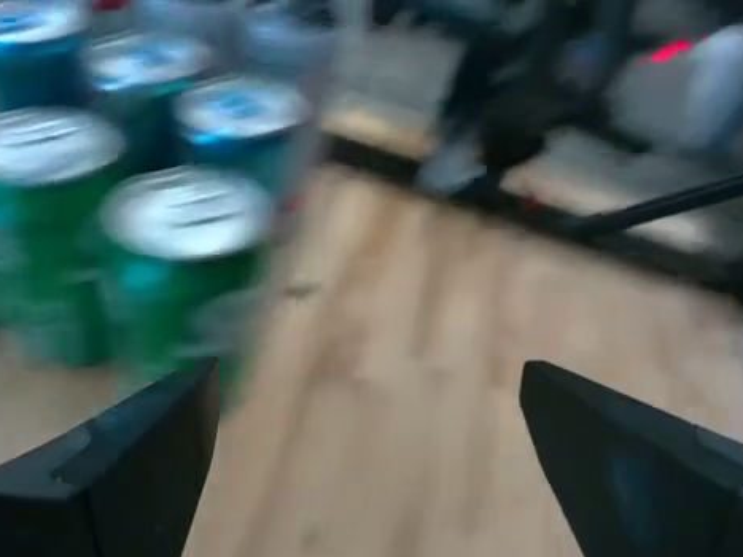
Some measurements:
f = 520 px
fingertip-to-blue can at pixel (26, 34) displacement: Left 6.1 inches; up 3.5 inches; forward 6.9 inches
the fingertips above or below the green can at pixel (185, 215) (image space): Below
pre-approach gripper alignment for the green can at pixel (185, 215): Left 2.5 inches; up 0.6 inches
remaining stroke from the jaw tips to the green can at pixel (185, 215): 3.7 inches
